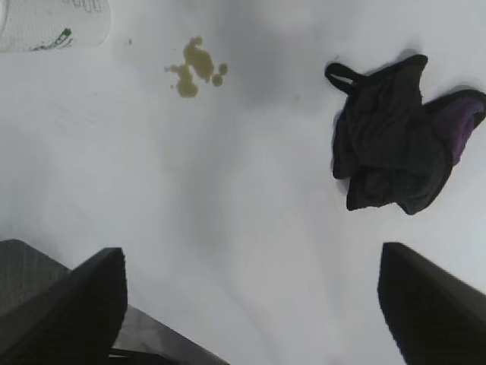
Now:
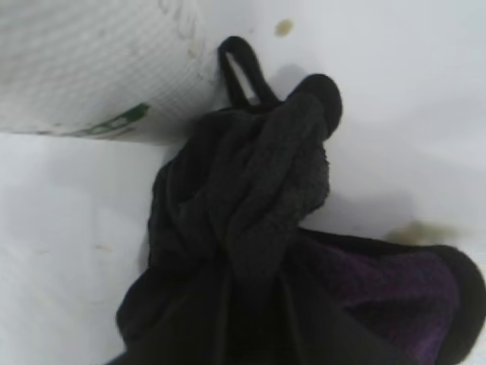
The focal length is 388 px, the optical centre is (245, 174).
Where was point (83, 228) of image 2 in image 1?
[83, 89]
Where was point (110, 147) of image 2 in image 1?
[81, 51]
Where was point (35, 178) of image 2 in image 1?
[60, 75]
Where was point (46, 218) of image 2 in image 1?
[70, 90]
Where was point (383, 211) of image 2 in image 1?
[180, 38]
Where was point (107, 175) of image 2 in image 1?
[84, 64]
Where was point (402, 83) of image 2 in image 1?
out of view
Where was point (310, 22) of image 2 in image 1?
out of view
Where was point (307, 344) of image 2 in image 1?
on the gripper
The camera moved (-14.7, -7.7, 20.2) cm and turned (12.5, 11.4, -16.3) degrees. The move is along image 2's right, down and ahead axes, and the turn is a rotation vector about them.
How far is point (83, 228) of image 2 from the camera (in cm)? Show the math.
Same point in image 1: (83, 89)
Lens distortion: small
With the camera's turn undone = (83, 89) rotated by (-12.5, -11.4, 16.3) degrees = (14, 114)
Parallax in y = 114 - 228 = -114 px
Pixels from centre = 114 - 174 = -60 px
Depth = (focal length * move down - pixels from centre * move ahead) / parallax = (388 * (-7.7) - (-60) * 20.2) / (-114) = (-2987.6 - (-1212)) / (-114) = -1775.6 / (-114) = 15.6 cm
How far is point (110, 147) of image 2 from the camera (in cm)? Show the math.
Same point in image 1: (81, 51)
Lens distortion: small
With the camera's turn undone = (81, 51) rotated by (-12.5, -11.4, 16.3) degrees = (27, 78)
Parallax in x = 27 - 110 = -83 px
Pixels from centre = 27 - 245 = -218 px
Depth = (focal length * move right - pixels from centre * move ahead) / parallax = (388 * (-14.7) - (-218) * 20.2) / (-83) = (-5703.6 - (-4403.6)) / (-83) = -1300 / (-83) = 15.7 cm
